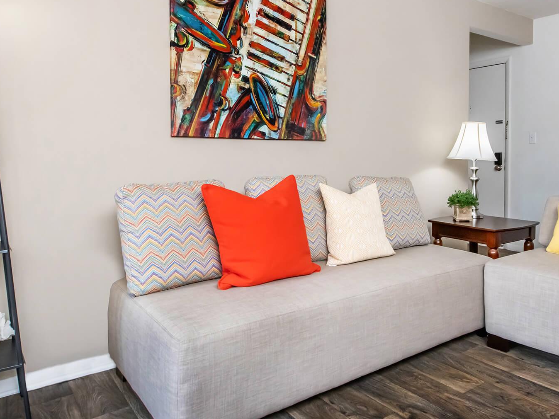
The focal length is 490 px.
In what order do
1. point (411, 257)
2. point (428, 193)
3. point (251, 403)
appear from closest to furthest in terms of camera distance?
point (251, 403), point (411, 257), point (428, 193)

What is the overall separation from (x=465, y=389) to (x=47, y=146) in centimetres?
210

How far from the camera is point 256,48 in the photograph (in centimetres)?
277

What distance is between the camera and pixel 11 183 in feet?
7.38

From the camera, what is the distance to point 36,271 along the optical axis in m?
2.34

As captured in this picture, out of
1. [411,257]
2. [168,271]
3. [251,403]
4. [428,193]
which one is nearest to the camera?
[251,403]

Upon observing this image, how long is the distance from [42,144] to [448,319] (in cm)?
205

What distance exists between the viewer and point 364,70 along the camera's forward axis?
3253 mm

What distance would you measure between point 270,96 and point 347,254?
1021 millimetres

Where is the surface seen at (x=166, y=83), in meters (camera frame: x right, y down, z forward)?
(-0.55, -0.64, 2.54)

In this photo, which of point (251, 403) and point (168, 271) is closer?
point (251, 403)

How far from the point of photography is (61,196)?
236 centimetres

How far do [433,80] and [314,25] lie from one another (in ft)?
4.00

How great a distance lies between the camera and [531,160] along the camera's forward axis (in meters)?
4.52

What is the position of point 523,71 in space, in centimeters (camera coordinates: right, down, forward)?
(243, -138, 452)

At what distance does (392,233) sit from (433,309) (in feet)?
2.16

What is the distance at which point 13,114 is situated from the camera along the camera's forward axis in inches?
87.7

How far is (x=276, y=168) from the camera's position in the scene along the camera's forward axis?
295 cm

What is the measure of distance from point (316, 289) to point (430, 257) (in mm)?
853

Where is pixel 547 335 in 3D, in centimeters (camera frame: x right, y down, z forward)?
(127, 60, 221)

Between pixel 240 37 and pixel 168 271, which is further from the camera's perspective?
pixel 240 37

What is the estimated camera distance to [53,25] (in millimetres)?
2268
